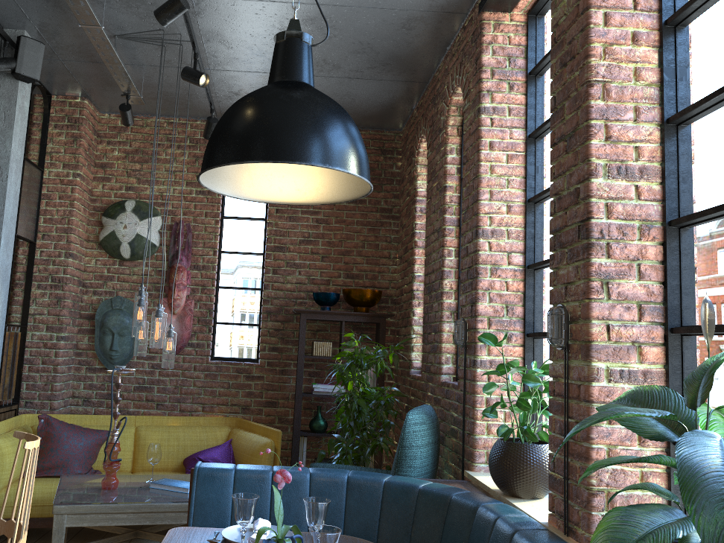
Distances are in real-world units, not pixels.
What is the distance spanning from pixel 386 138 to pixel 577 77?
141 inches

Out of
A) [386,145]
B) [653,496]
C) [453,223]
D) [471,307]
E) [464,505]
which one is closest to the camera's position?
[653,496]

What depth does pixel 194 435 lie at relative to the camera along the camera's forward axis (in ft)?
16.8

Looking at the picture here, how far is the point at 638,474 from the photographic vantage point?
2.12 meters

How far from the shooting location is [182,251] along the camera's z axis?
5.43 meters

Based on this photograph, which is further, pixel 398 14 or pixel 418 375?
pixel 418 375

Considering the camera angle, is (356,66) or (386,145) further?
(386,145)

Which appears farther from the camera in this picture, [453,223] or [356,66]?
[356,66]

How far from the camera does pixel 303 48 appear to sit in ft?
6.45

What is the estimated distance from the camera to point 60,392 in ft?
16.4

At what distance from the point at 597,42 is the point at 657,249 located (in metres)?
0.72

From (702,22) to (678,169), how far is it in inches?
18.0

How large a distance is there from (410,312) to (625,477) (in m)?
2.98

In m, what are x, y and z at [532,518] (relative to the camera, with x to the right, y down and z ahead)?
(0.60, 0.88, 2.41)

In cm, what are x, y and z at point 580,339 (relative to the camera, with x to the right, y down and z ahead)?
(70, 22, 221)

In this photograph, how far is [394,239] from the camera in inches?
226

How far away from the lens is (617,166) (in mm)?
2229

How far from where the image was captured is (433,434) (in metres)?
3.46

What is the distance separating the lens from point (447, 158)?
420 cm

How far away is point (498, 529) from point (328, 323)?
3351 mm

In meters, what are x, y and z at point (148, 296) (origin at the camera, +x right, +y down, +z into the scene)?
(-1.81, 0.22, 5.43)

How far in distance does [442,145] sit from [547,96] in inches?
39.8

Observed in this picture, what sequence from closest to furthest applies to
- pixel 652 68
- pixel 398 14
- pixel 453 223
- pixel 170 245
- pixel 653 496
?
pixel 653 496, pixel 652 68, pixel 398 14, pixel 453 223, pixel 170 245
